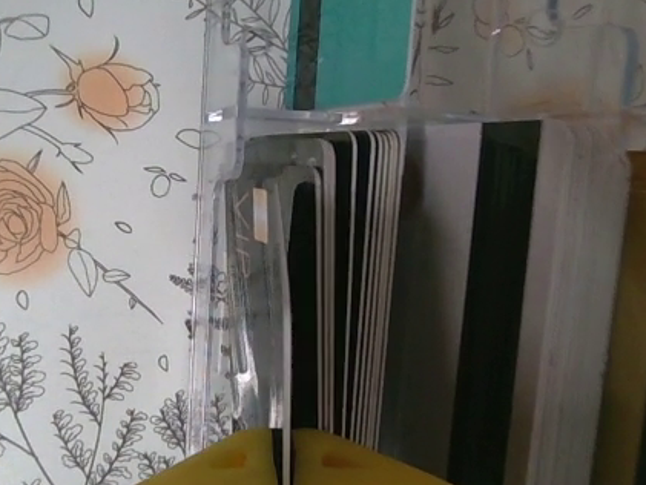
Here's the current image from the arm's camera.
* **measured depth of the spot at pixel column 609, row 26:** 0.169 metres
* **lens-to-spot at pixel column 154, row 66 distance:** 0.140 metres
* **closest between the spot at pixel column 20, row 395 and the spot at pixel column 361, row 240:** the spot at pixel column 361, row 240
* **the spot at pixel column 356, row 29 depth value:** 0.112 metres
